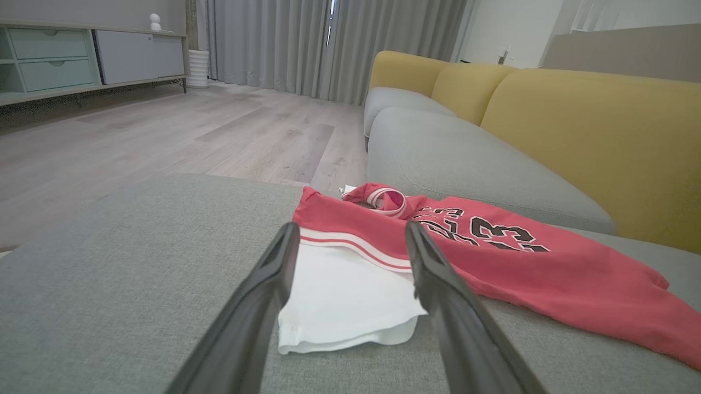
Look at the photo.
Guess how far the white sleeve at (344, 301) is from the lens. about 21.7 cm
Guess how far the spot at pixel (97, 336) is from the lens. about 17.0 cm
Guess how far the spot at pixel (195, 208) is from the lens. about 31.2 cm
Guess how far the spot at pixel (122, 369) is from the lens. about 15.6 cm
Guess how far the spot at pixel (377, 366) is from the lens. about 17.8 cm
Guess how far the spot at pixel (406, 175) is from the lens. about 65.2 cm
Judging from the image, how far is the spot at pixel (61, 179) from the white sleeve at (344, 301)? about 130.7 cm
If you stretched a string from the spot at pixel (97, 336) straight to the spot at pixel (122, 369), how long would it be? about 3.6 cm
